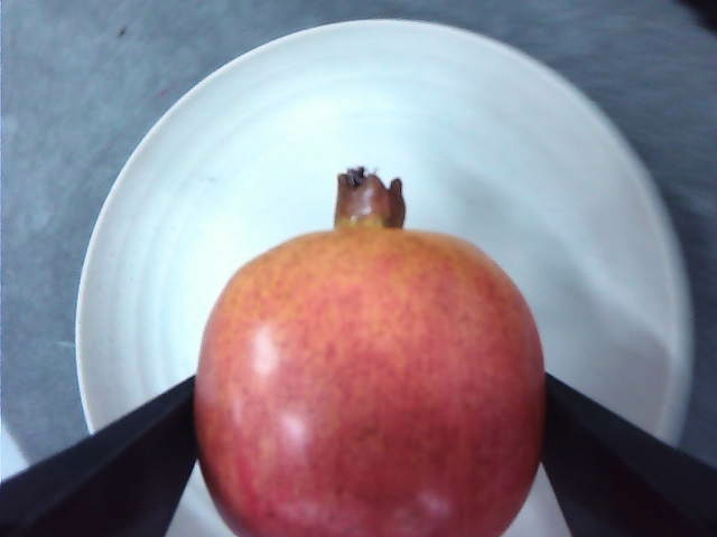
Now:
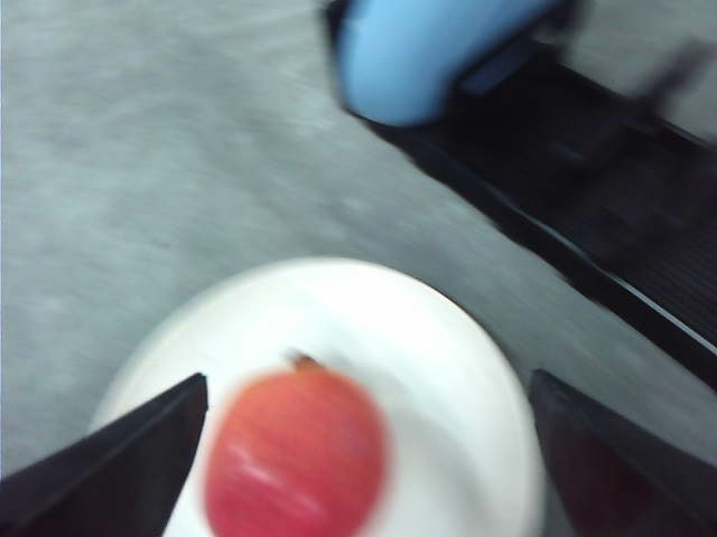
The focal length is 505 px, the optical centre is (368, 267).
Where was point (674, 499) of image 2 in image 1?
on the gripper
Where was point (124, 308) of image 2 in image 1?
[89, 122]
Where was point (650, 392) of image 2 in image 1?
out of view
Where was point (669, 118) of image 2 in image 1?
out of view
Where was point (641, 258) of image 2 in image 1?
out of view
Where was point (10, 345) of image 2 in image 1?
out of view
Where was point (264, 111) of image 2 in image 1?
out of view
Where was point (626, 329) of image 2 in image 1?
out of view
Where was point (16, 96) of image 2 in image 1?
out of view
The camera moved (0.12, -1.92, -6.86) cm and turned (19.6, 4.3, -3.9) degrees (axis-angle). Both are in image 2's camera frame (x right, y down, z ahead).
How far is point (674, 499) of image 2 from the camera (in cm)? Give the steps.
In image 1: it moves with the camera, so can't triangulate
Estimated depth ≈ 7.4 cm
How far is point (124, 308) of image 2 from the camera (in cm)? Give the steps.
In image 1: (89, 122)
Lens distortion: small
Corrected for the turn = (89, 122) rotated by (-19.6, -4.3, 3.9) degrees = (56, 276)
Shift in x = 56 - 124 = -68 px
Pixels from centre = 56 - 368 = -312 px
Depth = (focal length × move right - pixels from centre × move ahead) / shift = (505 × 0.12 - (-312) × (-6.86)) / (-68) = (60.6 - 2140.32) / (-68) = -2079.72 / (-68) = 30.6 cm
